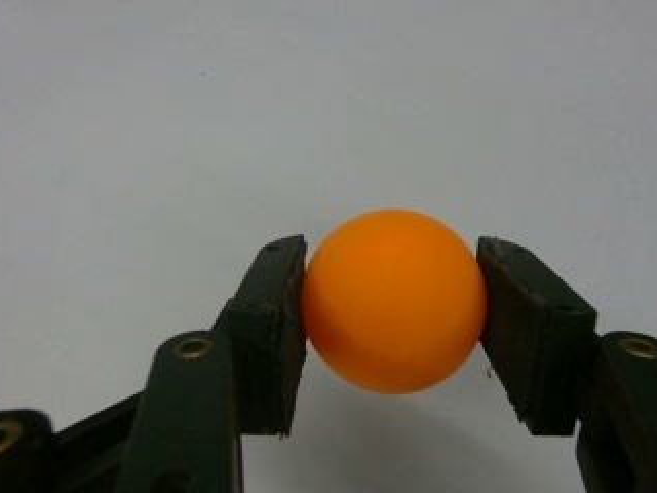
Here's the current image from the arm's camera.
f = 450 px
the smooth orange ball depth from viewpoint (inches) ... 3.0
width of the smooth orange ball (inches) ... 1.3
